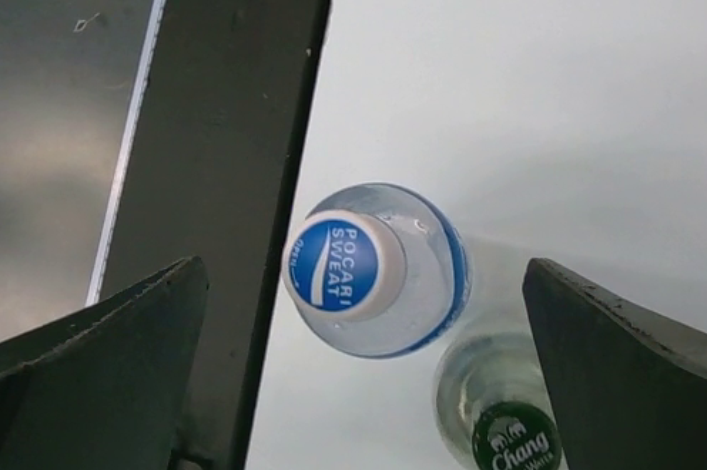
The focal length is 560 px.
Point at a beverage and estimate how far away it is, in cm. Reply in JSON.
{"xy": [377, 267], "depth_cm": 14.4}
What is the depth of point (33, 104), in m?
0.423
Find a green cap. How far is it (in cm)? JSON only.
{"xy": [515, 437], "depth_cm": 16.6}
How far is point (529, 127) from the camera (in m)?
0.345
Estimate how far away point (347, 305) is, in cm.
14.4
